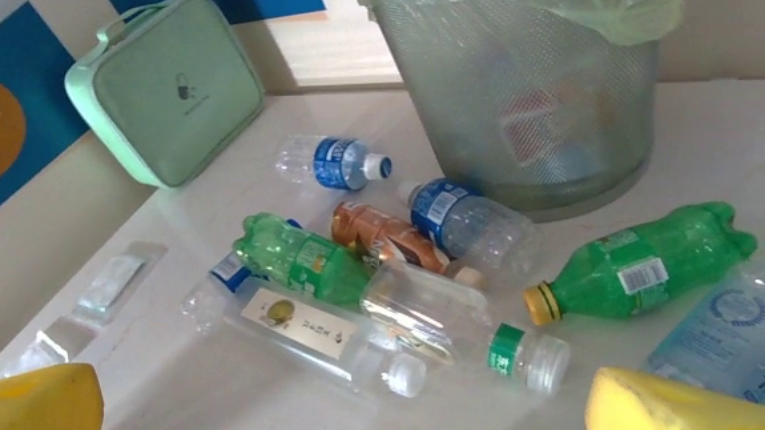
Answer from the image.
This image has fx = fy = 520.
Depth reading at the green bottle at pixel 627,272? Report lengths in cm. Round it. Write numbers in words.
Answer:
Thirty-seven centimetres
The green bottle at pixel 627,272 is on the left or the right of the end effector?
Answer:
Right
